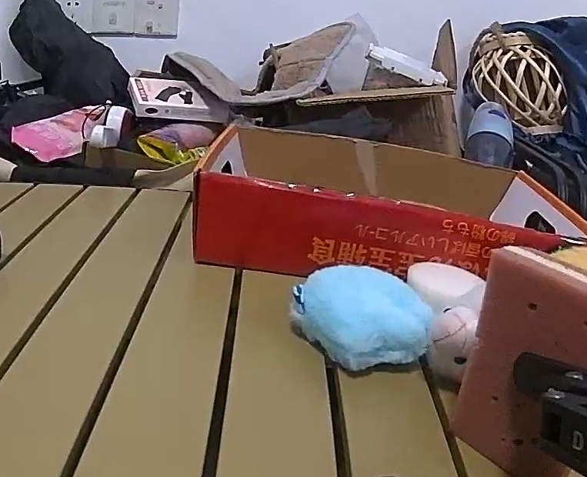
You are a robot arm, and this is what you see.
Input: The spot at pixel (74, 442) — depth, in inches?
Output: Estimated at 9.2 in.
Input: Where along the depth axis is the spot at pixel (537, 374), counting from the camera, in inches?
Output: Looks like 9.2 in.
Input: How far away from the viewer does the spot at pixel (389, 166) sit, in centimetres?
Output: Approximately 64.0 cm.
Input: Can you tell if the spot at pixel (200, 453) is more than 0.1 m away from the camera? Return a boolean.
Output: true
